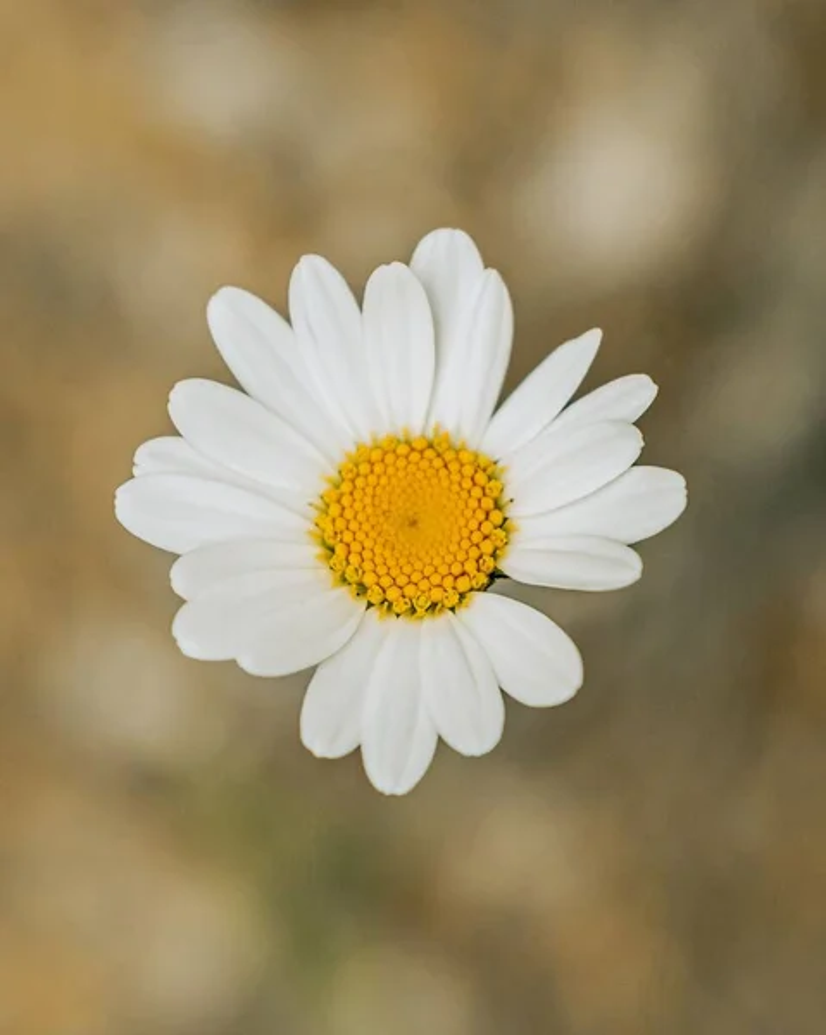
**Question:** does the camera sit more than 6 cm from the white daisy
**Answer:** yes

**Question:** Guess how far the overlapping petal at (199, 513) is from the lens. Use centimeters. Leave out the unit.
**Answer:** 13.1

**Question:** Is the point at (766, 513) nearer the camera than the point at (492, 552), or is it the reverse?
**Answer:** point at (492, 552)

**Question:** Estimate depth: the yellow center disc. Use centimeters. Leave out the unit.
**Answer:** 13.2

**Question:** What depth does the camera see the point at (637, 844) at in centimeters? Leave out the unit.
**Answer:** 17.0

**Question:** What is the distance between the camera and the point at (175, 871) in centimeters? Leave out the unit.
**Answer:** 17.1

